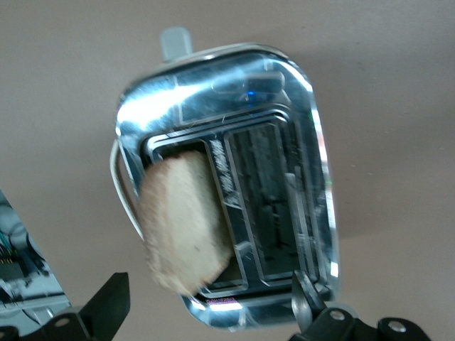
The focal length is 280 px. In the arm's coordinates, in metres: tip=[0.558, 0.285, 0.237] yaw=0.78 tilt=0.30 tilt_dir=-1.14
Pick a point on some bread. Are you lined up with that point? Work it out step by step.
Bread: at (187, 239)
Spot straight below the gripper: (224, 223)
Error right in the image ~ -0.022 m
Error up in the image ~ 0.006 m, ignoring height (the point only appears below the landing spot because of the viewpoint)
Image right, in the arm's axes = (cos(yaw), sin(yaw)) = (cos(0.78), sin(0.78)) = (0.711, 0.703)
Image up, in the arm's axes = (-sin(yaw), cos(yaw)) = (-0.703, 0.711)
Move = error right * image right + error up * image up = -0.022 * (0.711, 0.703) + 0.006 * (-0.703, 0.711) = (-0.020, -0.011) m
Goal = tip + move = (0.558, 0.285) + (-0.020, -0.011) = (0.538, 0.274) m
Length of the move = sqrt((-0.020)**2 + (-0.011)**2) = 0.023 m
Lined up (within 0.02 m)? 0.023 >= 0.02, so no
